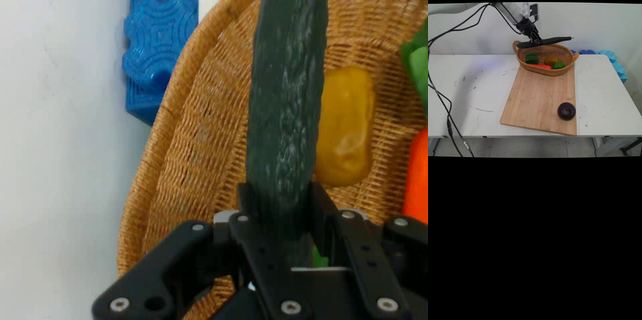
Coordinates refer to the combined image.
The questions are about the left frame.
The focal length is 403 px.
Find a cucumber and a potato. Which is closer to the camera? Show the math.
Cucumber: at (287, 120), depth ~ 17.1 cm
Potato: at (344, 127), depth ~ 30.5 cm
Compare the depths: 17.1 < 30.5
Closer: cucumber
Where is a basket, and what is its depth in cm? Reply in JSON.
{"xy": [194, 167], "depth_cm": 37.0}
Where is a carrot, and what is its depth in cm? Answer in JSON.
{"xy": [418, 176], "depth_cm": 29.4}
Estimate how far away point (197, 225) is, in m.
0.147
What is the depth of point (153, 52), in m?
0.541
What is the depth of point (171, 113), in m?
0.338
